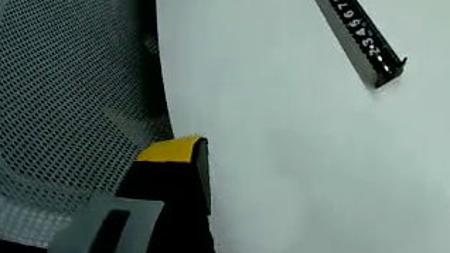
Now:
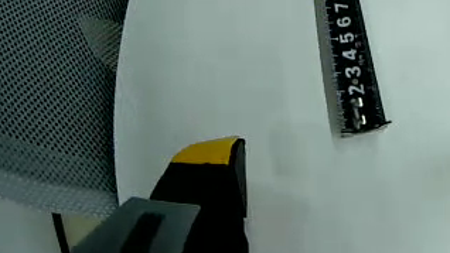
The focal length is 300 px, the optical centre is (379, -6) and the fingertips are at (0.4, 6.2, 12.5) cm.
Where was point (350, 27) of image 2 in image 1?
[354, 16]
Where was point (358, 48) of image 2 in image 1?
[365, 26]
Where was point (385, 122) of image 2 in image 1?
[401, 63]
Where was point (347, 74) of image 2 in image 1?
[364, 44]
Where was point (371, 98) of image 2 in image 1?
[386, 52]
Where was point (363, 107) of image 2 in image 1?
[383, 60]
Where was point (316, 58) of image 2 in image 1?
[336, 44]
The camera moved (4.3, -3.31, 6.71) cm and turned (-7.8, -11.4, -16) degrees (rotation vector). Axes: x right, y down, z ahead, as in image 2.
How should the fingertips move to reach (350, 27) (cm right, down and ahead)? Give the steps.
In image 1: (354, 16)
Lens distortion: small
Corrected for the turn = (354, 16) rotated by (7.8, 11.4, 16) degrees = (414, -24)
Parallax in x = 414 - 350 = 64 px
Pixels from centre = 414 - 379 = 35 px
Depth = (focal length * move right - pixels from centre * move ahead) / parallax = (300 * 4.3 - 35 * 6.71) / 64 = (1290 - 234.85) / 64 = 1055.15 / 64 = 16.5 cm
Right of the camera = (x - centre x) * depth / focal length = (350 - 379) * 16.5 / 300 = -1.6 cm
Down from the camera = (y - centre y) * depth / focal length = (27 - (-6)) * 16.5 / 300 = 1.8 cm
From the fingertips = (right, down, depth) - fingertips = (-1.6, 1.8, 16.5) - (0.4, 6.2, 12.5) = (-2.0, -4.4, 4.0) cm
Between the fingers? no
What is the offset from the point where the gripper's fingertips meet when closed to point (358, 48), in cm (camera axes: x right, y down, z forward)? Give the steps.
In image 1: (365, 26)
Lens distortion: small
Corrected for the turn = (365, 26) rotated by (7.8, 11.4, 16) degrees = (422, -11)
Parallax in x = 422 - 358 = 64 px
Pixels from centre = 422 - 379 = 43 px
Depth = (focal length * move right - pixels from centre * move ahead) / parallax = (300 * 4.3 - 43 * 6.71) / 64 = (1290 - 288.53) / 64 = 1001.47 / 64 = 15.6 cm
Right of the camera = (x - centre x) * depth / focal length = (358 - 379) * 15.6 / 300 = -1.1 cm
Down from the camera = (y - centre y) * depth / focal length = (48 - (-6)) * 15.6 / 300 = 2.8 cm
From the fingertips = (right, down, depth) - fingertips = (-1.1, 2.8, 15.6) - (0.4, 6.2, 12.5) = (-1.5, -3.4, 3.1) cm
Between the fingers? no
